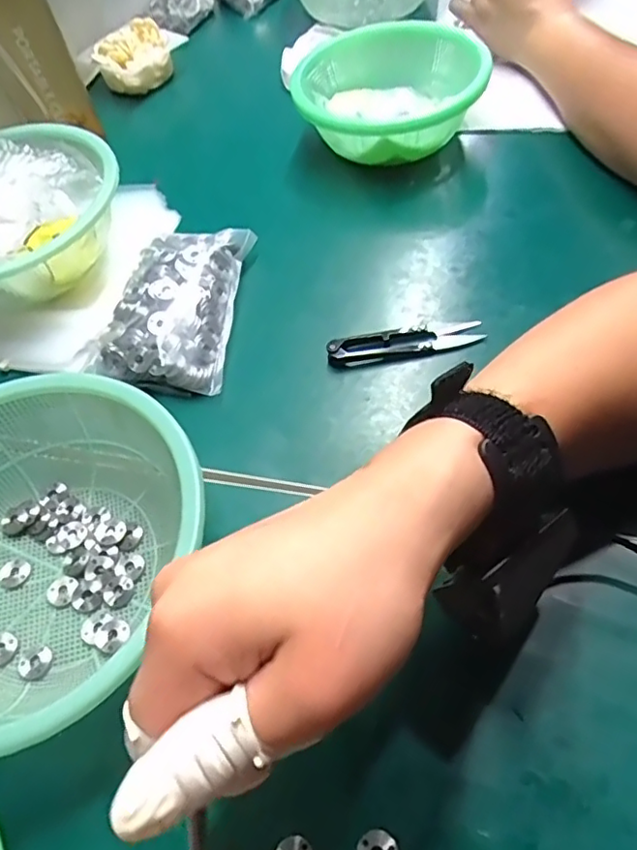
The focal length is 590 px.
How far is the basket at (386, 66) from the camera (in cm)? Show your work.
Edges: (289, 88), (485, 88)
Physical size ≈ 17.5 cm
Apparent size = 485 − 289 = 196 px
Distance = focal length × physical size / apparent size = 590 × 17.5 / 196 = 52.7 cm
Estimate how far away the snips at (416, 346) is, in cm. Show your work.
Edges: (327, 356), (485, 333)
Physical size ≈ 10.8 cm
Apparent size = √((485 − 327)² + (356 − 333)²) = 160 px
Distance = focal length × physical size / apparent size = 590 × 10.8 / 160 = 39.8 cm
